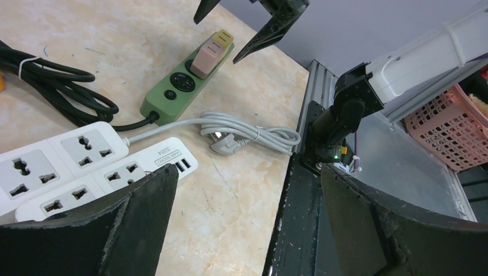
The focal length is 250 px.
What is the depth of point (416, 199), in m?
0.572
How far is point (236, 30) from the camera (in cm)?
58.3
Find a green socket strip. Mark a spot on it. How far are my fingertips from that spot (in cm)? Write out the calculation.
Where the fingertips would meet: pixel (248, 170), depth ≈ 14.9 cm
Green socket strip: pixel (168, 99), depth ≈ 32.2 cm
Ahead = object depth - fingertip depth = 32.2 - 14.9 = 17.3 cm
Right of the fingertips ≈ -10.4 cm
Down from the fingertips ≈ -7.0 cm
Total distance = √(ahead² + right² + down²) = √(17.3² + (-10.4)² + (-7.0)²) = 21.4 cm
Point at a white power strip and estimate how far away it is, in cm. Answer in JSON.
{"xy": [43, 165], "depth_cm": 20.8}
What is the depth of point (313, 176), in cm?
42.7
